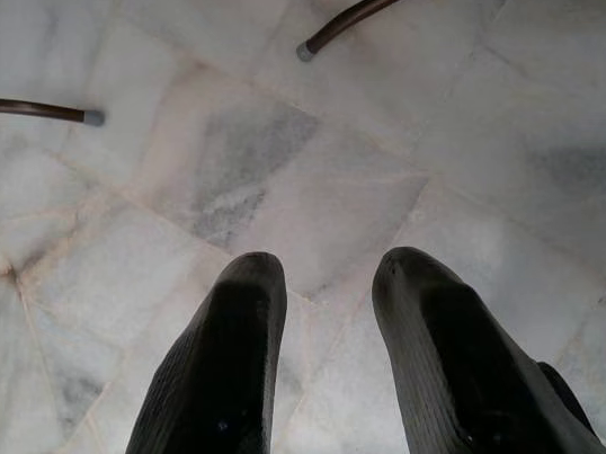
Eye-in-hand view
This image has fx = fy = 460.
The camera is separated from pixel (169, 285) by 29.6 in.
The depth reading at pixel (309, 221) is 27.7 in.
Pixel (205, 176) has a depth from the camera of 29.4 in.
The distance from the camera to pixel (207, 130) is 29.7 in.
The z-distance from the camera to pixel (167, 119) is 30.6 in.
